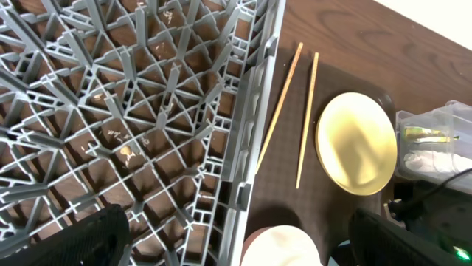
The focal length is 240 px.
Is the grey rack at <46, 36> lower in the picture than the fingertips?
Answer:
No.
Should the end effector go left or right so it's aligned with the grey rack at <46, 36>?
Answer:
Left.
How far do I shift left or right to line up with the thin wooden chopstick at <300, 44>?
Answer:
Right 11.4 centimetres.
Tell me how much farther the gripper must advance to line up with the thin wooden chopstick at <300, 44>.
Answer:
39.2 centimetres.
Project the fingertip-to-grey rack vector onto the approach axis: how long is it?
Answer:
24.1 centimetres.
